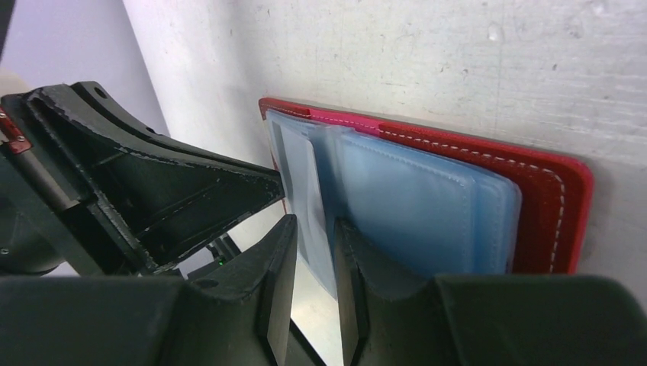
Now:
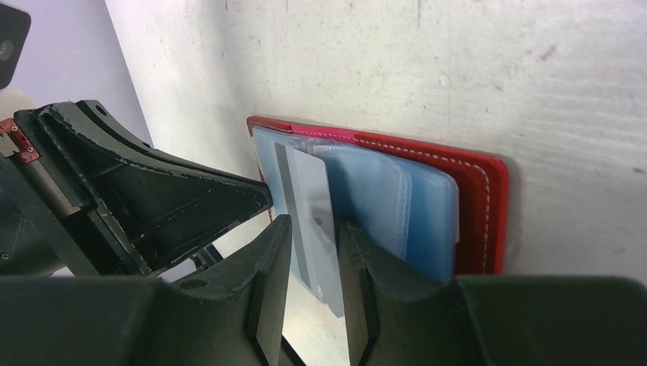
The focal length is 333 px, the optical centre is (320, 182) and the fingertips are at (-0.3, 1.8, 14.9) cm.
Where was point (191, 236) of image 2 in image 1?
[200, 229]
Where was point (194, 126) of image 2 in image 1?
[207, 114]
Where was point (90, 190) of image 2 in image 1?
[89, 181]
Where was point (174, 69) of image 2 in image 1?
[185, 53]
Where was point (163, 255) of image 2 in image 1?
[170, 249]
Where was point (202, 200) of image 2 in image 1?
[210, 191]
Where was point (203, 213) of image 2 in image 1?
[211, 205]
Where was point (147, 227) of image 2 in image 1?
[152, 220]
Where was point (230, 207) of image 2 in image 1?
[240, 197]
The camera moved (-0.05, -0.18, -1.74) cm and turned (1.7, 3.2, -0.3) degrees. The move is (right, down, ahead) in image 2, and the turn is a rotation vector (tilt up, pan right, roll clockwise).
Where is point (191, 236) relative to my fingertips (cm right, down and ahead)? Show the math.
Same point in image 1: (200, 229)
Lens distortion: small
Corrected for the turn = (200, 229) rotated by (-1.7, -3.2, 0.3) degrees = (178, 240)
Parallax in x = 178 - 191 = -13 px
Pixels from centre = 178 - 320 = -142 px
Depth = (focal length * move right - pixels from centre * move ahead) / parallax = (333 * (-0.05) - (-142) * (-1.74)) / (-13) = (-16.65 - 247.08) / (-13) = -263.73 / (-13) = 20.3 cm
Right of the camera = (x - centre x) * depth / focal length = (191 - 320) * 20.3 / 333 = -7.9 cm
Down from the camera = (y - centre y) * depth / focal length = (236 - 182) * 20.3 / 333 = 3.3 cm
Offset = (right, down, depth) - fingertips = (-7.9, 3.3, 20.3) - (-0.3, 1.8, 14.9) = (-7.6, 1.5, 5.4) cm
If I closed now, would that point be between the fingertips? no
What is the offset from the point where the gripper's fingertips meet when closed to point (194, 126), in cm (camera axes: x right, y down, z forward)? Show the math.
Same point in image 1: (207, 114)
Lens distortion: small
Corrected for the turn = (207, 114) rotated by (-1.7, -3.2, 0.3) degrees = (187, 122)
Parallax in x = 187 - 194 = -7 px, too small to triangulate
Depth ≈ 32.9 cm
Right of the camera ≈ -12.6 cm
Down from the camera ≈ -5.5 cm
Offset = (right, down, depth) - fingertips = (-12.6, -5.5, 32.9) - (-0.3, 1.8, 14.9) = (-12.3, -7.3, 18.0) cm
If I closed now, would that point be between the fingertips? no
